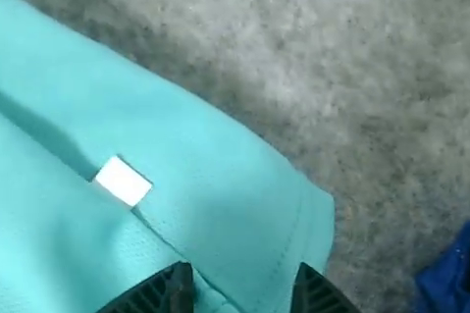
what is distance of the small white tag near (123, 182) to the camera
(Unit: cm) Roughly is fine. The depth at the small white tag near (123, 182) is 12 cm.
Based on this photo, what's the distance between the small white tag near (123, 182) and the teal shirt near (48, 262) in cm? Roughly is fine. The Euclidean distance from the small white tag near (123, 182) to the teal shirt near (48, 262) measures 3 cm.
